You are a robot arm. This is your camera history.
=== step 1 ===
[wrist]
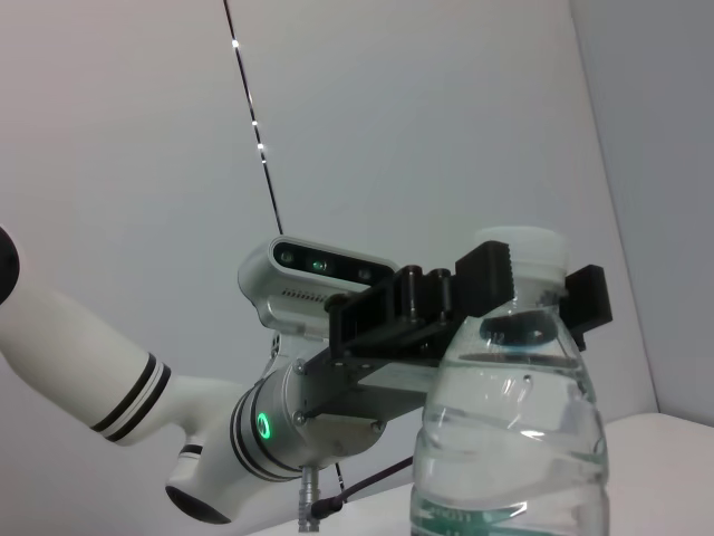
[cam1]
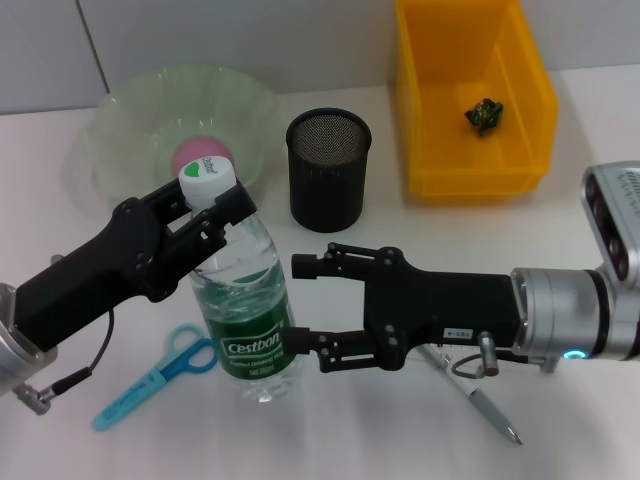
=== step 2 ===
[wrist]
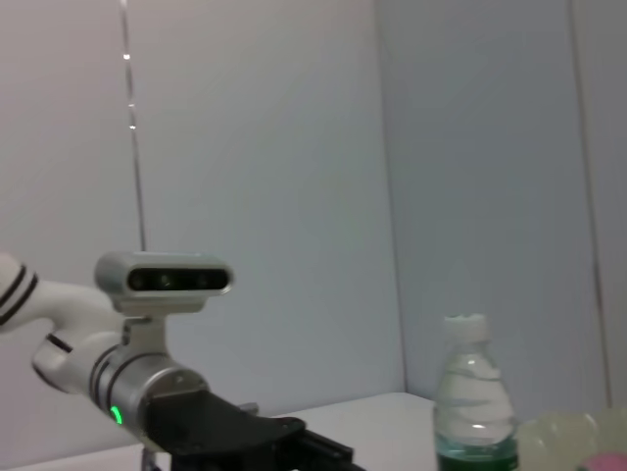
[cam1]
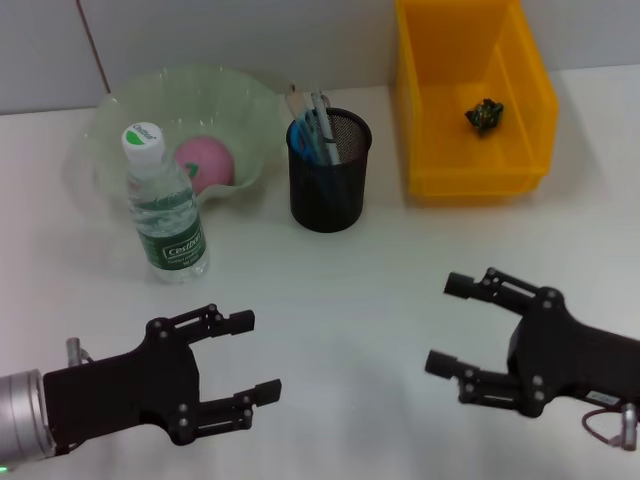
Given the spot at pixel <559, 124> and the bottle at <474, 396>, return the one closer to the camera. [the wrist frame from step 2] bottle at <474, 396>
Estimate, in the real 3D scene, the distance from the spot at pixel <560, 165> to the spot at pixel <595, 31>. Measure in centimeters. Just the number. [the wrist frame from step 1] 15.1
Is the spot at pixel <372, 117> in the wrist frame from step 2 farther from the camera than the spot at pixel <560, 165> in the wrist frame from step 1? yes
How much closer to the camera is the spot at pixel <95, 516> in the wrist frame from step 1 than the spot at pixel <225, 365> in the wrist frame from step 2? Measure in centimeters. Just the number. 14.0
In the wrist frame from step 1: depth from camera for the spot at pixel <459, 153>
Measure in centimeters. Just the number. 78.3
